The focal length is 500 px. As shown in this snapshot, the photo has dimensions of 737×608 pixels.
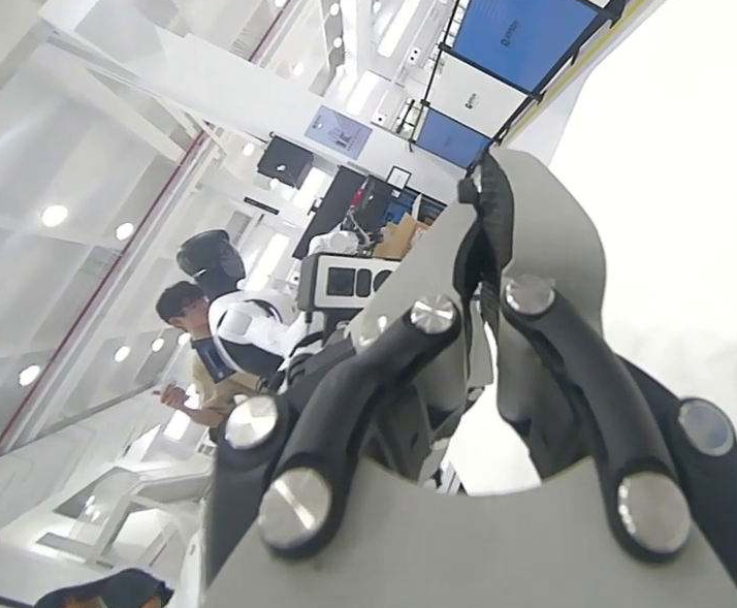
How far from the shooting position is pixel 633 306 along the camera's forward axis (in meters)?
0.302

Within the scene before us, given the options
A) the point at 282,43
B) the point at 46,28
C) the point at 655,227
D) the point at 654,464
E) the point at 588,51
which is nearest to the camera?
the point at 654,464

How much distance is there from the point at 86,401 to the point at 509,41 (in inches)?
250.23

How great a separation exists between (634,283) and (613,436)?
295mm

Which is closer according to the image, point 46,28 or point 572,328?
point 572,328

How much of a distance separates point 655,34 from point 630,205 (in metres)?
0.245

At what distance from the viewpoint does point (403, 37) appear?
17.089 feet

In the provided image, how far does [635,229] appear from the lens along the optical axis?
0.329m

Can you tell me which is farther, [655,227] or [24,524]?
[24,524]

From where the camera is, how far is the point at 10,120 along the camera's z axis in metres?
3.882

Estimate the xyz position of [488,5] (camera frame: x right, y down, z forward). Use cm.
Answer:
(86.5, -219.8, 294.7)

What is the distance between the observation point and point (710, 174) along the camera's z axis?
0.833 ft

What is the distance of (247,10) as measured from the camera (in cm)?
478.8

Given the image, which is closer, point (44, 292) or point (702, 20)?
point (702, 20)

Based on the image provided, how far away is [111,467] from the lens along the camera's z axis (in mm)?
6892

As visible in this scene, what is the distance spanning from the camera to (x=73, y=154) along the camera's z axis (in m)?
4.615

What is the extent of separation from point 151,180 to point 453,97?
11.506ft

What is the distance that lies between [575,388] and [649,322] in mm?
255

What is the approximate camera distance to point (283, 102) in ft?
12.674

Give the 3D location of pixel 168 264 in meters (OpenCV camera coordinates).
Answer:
(-2.299, -0.579, 6.445)

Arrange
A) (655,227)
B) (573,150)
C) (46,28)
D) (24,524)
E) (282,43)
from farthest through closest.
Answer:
(24,524), (282,43), (46,28), (573,150), (655,227)

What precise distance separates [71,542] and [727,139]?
741.3 centimetres

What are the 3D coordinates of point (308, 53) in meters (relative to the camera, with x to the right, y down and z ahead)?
(-0.726, -3.049, 5.441)
